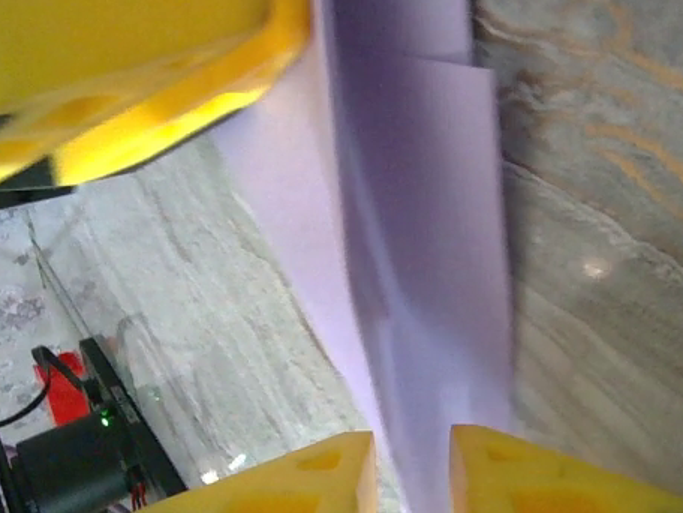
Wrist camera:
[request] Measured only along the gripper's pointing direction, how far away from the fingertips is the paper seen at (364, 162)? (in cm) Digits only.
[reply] 2.9
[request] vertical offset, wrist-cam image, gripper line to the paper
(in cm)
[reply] 3.9 up
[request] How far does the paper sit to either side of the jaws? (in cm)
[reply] 0.9 to the left
